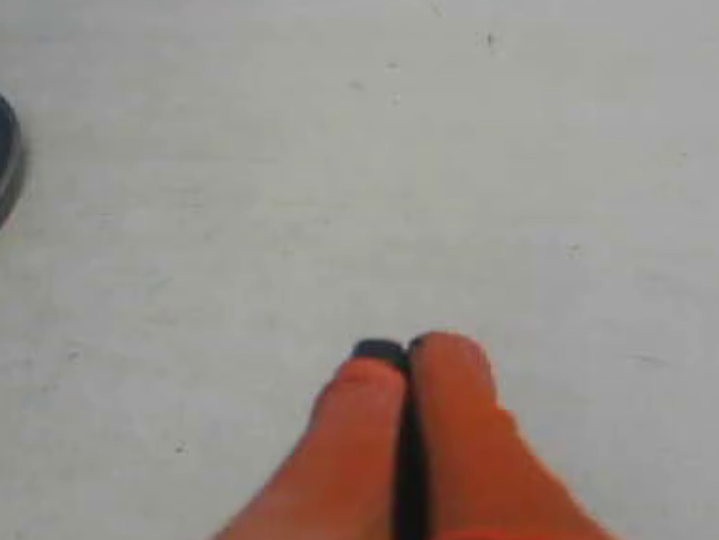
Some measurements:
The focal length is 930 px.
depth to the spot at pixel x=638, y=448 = 30.3 centimetres
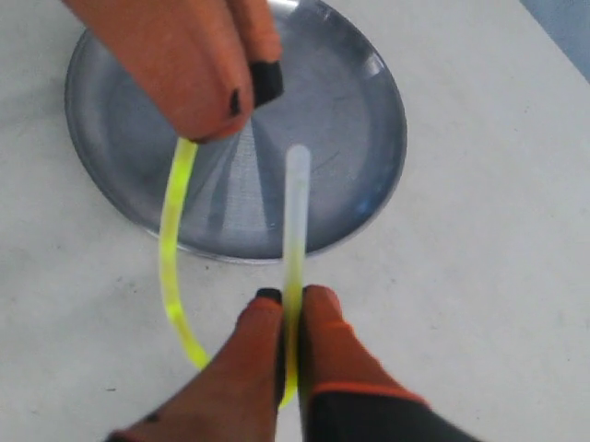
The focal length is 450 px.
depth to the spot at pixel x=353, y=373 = 7.7 centimetres
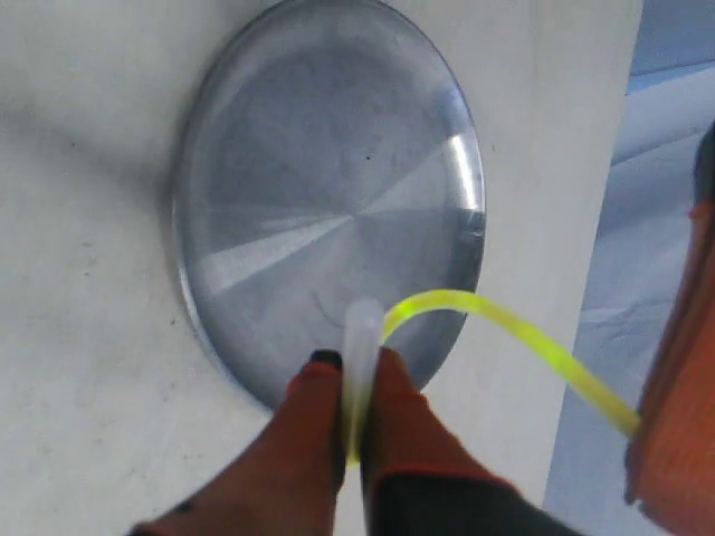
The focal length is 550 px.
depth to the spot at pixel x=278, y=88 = 30.2 centimetres
